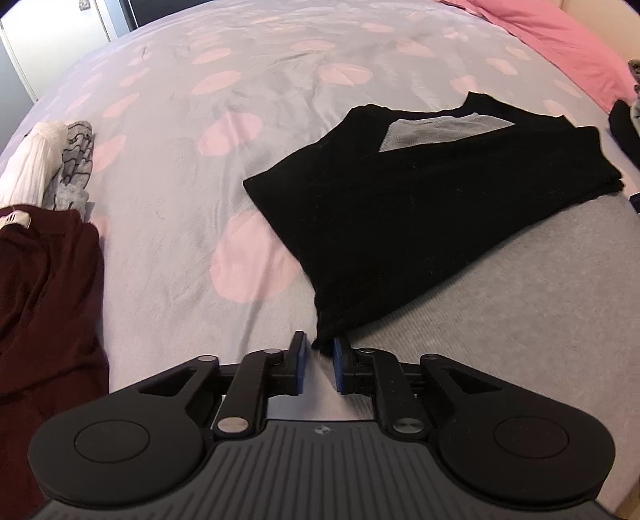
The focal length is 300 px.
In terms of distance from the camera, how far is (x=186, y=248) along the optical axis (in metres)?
0.205

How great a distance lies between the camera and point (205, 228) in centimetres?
21.3

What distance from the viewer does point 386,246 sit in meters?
0.187

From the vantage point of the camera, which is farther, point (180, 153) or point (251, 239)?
point (180, 153)

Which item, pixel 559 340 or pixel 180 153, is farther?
pixel 180 153

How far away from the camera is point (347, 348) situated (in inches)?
4.66

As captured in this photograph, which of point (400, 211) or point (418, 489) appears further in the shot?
point (400, 211)

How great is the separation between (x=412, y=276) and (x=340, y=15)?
678 millimetres

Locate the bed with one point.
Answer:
(280, 132)

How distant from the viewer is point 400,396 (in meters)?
0.072

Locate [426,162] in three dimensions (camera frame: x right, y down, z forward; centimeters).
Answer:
(8.5, -8.5, 22.5)

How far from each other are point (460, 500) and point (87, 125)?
0.499m

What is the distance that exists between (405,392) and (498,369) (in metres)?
0.122

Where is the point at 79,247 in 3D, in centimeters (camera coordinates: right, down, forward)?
(-19.7, -1.6, 18.3)

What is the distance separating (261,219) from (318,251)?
5.4 centimetres

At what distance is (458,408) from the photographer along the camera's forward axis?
2.42 inches

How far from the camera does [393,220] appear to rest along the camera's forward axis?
0.197m

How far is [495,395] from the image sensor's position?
0.063 m
